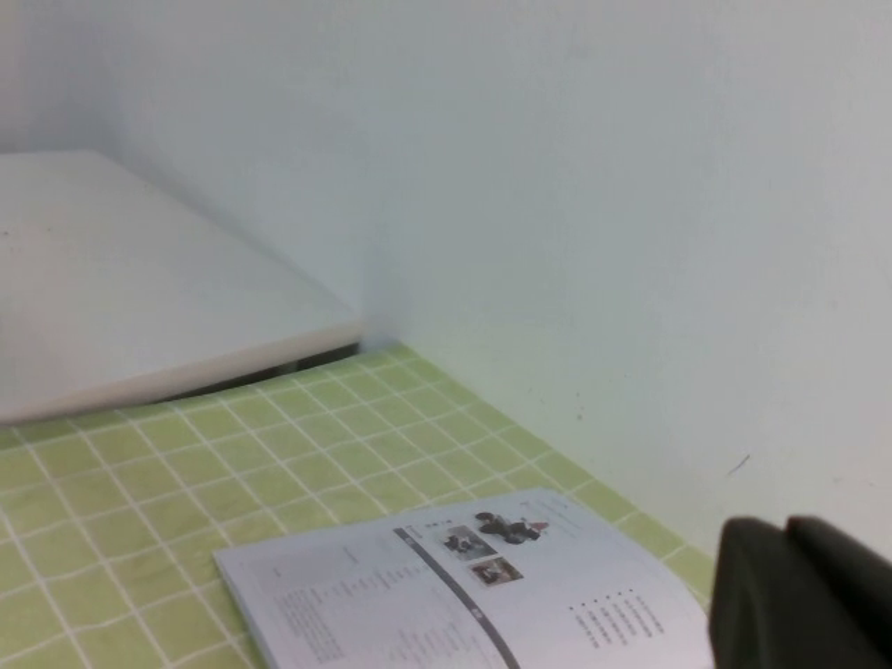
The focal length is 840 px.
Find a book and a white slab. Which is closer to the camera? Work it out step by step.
Book: pixel (474, 600), depth ≈ 55.4 cm
White slab: pixel (127, 291), depth ≈ 91.4 cm
Compare the depths: 55.4 < 91.4
Answer: book
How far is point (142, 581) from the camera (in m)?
0.555
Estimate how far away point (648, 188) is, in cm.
65.7
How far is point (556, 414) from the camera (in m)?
0.784
